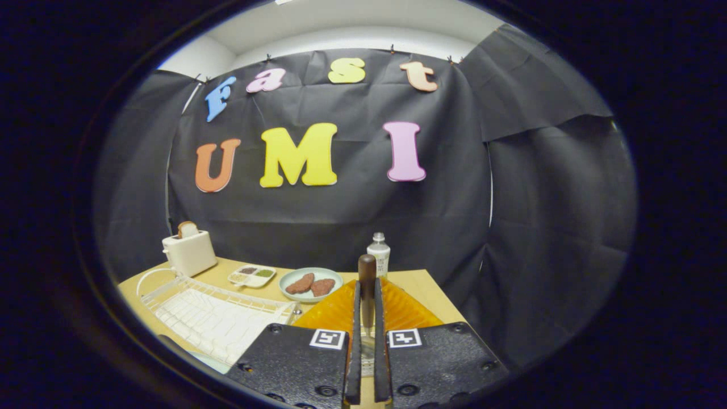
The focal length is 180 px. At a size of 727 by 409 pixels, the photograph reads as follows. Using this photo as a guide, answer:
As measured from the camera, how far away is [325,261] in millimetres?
740

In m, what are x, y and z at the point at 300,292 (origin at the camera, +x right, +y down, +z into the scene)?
(-0.202, 0.278, 0.460)

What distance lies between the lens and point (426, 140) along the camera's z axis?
0.72 meters

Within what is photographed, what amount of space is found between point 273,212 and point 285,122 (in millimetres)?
471

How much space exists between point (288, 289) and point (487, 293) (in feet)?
2.88

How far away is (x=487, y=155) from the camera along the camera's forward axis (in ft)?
2.36

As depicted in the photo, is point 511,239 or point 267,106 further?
point 267,106

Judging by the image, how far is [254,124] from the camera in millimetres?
657

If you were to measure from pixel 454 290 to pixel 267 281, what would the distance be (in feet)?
2.84

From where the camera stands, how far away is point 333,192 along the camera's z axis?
0.73 metres

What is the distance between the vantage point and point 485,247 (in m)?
0.76

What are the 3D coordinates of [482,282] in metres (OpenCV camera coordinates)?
(0.582, 0.428, 0.729)

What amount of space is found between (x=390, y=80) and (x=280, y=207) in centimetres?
88.1

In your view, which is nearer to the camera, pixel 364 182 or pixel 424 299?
pixel 424 299

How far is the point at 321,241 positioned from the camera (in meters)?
0.73

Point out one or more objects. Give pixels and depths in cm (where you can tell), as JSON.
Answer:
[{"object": "orange basket", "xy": [397, 309]}, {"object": "plate", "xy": [310, 283], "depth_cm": 51.1}, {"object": "bottle", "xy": [379, 254]}, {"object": "white dish rack", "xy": [213, 318]}]

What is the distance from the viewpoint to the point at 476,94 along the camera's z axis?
636 millimetres
